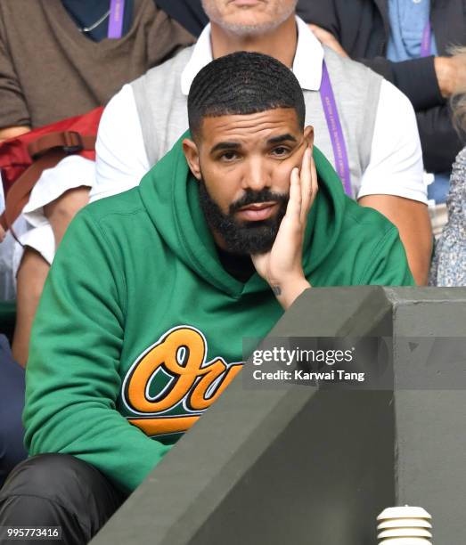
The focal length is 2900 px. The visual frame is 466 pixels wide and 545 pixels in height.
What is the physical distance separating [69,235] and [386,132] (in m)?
2.31

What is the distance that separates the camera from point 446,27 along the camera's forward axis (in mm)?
11250

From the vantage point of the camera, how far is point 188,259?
24.8 feet

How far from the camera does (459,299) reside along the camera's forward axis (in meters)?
6.25

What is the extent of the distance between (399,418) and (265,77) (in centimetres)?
174

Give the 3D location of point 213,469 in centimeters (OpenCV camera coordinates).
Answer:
(-4, 36, 528)

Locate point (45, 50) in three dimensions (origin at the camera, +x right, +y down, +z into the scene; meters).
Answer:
(-0.71, -0.84, 10.97)

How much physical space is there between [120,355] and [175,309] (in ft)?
0.65

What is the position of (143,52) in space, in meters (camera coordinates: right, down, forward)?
(-0.34, -0.84, 11.08)

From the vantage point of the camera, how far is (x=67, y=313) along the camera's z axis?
7199 millimetres

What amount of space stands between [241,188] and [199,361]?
1.64 ft

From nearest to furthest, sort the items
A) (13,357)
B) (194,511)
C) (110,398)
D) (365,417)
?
1. (194,511)
2. (365,417)
3. (110,398)
4. (13,357)

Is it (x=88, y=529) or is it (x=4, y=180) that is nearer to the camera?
(x=88, y=529)

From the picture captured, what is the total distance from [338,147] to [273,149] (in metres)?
1.87

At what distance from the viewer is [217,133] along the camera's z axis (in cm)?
768

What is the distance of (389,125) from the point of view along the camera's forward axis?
31.7 feet

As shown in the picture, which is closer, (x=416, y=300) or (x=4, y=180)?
(x=416, y=300)

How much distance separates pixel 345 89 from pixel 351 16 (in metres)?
1.50

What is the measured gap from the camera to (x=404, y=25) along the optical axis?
11219mm

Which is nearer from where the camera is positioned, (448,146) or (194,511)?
(194,511)

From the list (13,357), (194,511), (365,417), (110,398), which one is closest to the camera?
(194,511)

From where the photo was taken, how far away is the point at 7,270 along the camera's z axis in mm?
10437

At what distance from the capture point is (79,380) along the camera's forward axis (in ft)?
22.9
